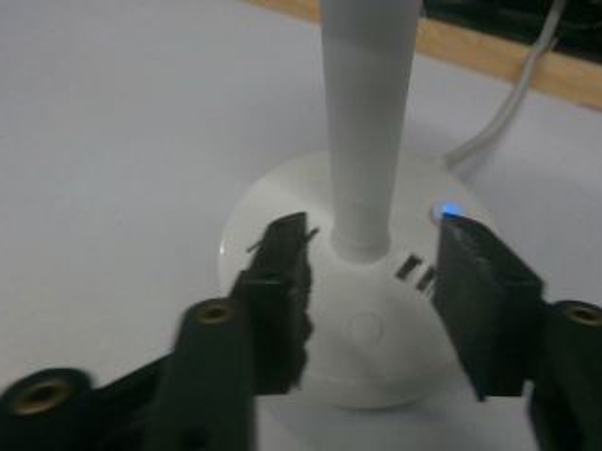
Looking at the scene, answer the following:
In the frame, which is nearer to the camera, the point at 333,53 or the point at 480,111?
the point at 333,53

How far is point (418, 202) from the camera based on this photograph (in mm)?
176

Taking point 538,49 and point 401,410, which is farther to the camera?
point 538,49

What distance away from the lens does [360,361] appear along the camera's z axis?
136 millimetres

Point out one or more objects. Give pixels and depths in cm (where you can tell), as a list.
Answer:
- white stem [369,104]: 10.6 cm
- small blue light [450,207]
- white cord [510,100]

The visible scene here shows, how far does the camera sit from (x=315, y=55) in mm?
311

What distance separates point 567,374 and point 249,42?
0.330m

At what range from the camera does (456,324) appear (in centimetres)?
8.7

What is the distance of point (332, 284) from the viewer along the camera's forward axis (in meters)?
0.154

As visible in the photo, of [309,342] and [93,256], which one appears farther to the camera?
[93,256]

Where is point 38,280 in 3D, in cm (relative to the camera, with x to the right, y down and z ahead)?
(-12.2, 2.6, 20.0)

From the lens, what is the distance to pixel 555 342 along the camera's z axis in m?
0.060

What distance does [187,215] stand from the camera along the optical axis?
0.219m

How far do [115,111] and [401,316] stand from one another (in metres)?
0.235

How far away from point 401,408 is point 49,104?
292 millimetres

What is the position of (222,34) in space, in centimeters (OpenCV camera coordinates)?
(-6.3, -15.6, 33.7)

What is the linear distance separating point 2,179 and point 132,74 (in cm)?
11.5

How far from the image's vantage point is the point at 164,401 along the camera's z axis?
53 mm
